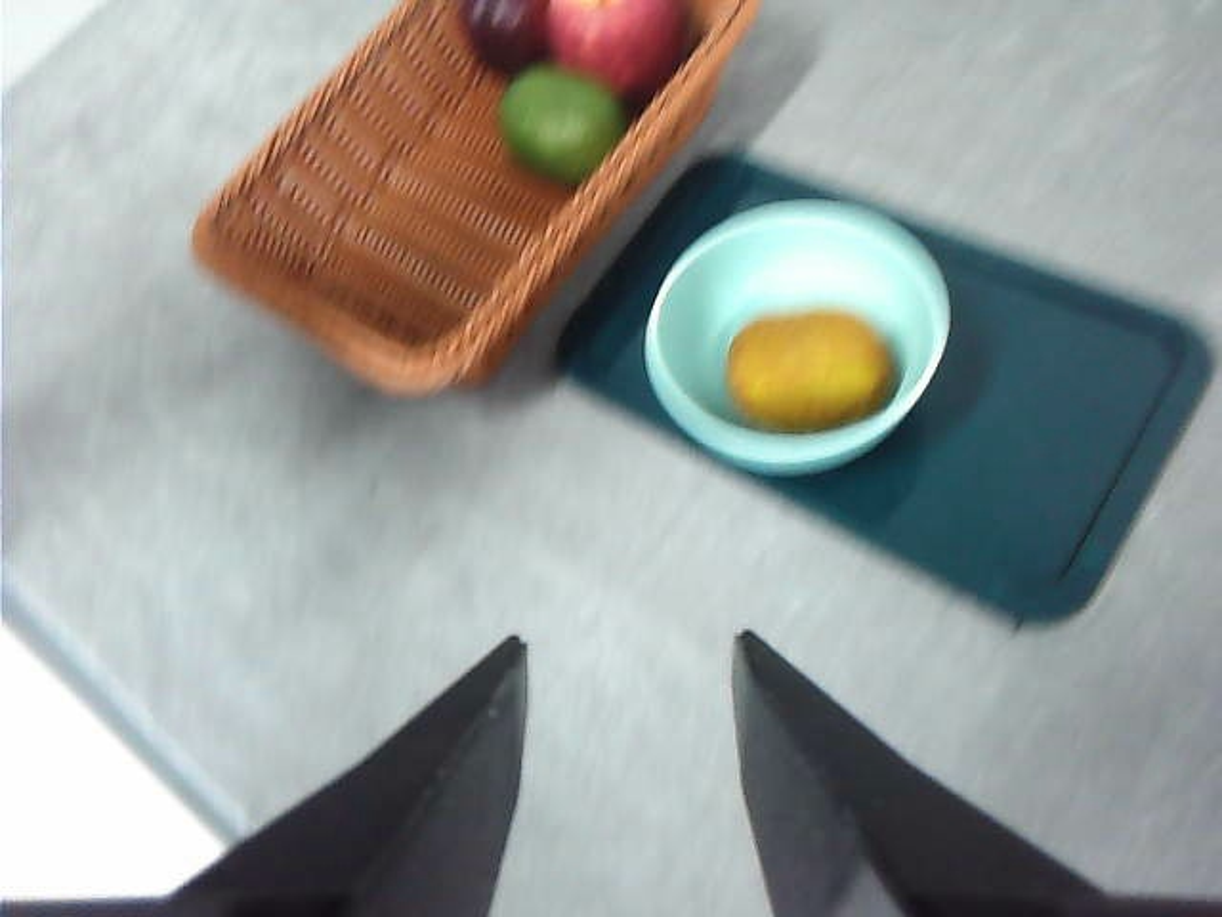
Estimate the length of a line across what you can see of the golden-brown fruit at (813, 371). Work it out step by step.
True span ~ 7.0 cm
Edges: (726, 371), (894, 371)
Apparent span = 894 - 726 = 168 px
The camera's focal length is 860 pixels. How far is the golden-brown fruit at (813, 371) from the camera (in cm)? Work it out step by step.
Distance from the camera = focal length * true span / apparent span = 860 * 7.0 / 168 = 35.8 cm
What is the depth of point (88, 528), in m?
0.457
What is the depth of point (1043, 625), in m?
0.342
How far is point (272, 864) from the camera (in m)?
0.070
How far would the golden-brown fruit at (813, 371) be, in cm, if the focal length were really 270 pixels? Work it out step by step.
Distance from the camera = focal length * true span / apparent span = 270 * 7.0 / 168 = 11.2 cm
